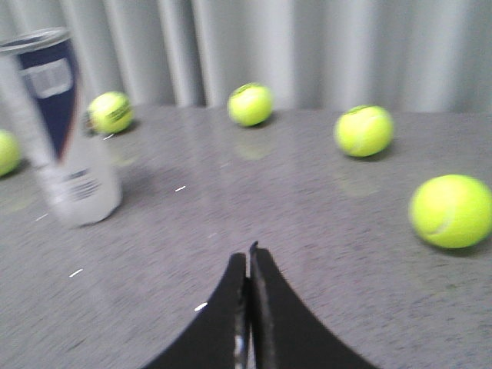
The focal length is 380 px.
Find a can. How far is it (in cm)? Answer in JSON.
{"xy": [41, 90], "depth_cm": 35.4}
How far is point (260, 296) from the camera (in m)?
0.087
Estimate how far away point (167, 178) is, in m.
0.519
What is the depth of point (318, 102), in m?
0.697
